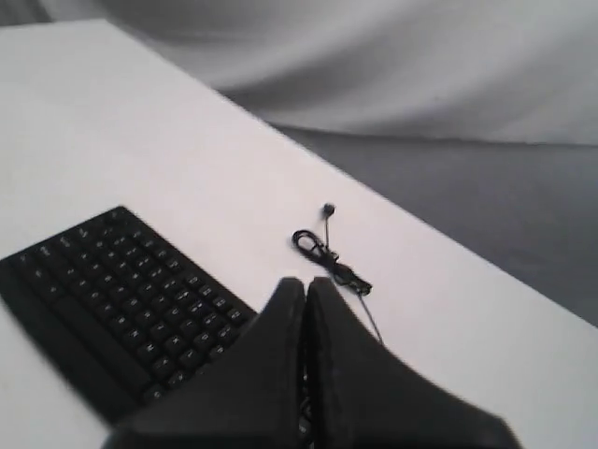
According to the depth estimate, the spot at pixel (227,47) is 1035 millimeters from the camera.
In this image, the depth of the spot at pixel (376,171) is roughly 985 millimeters.
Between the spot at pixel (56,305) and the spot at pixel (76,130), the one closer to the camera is the spot at pixel (56,305).
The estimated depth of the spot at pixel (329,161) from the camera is 1041 millimeters.
